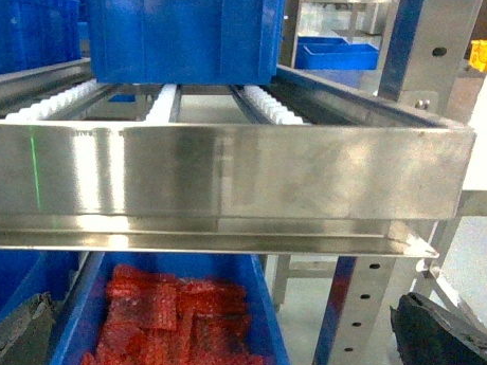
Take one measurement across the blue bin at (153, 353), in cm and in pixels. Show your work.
Physical size ≈ 34.0 cm
Opposite edges: (55, 353), (286, 353)
Size in pixels = 286 - 55 = 231 px
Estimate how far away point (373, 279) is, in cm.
51.1
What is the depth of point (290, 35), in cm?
97.8
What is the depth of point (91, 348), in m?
0.762
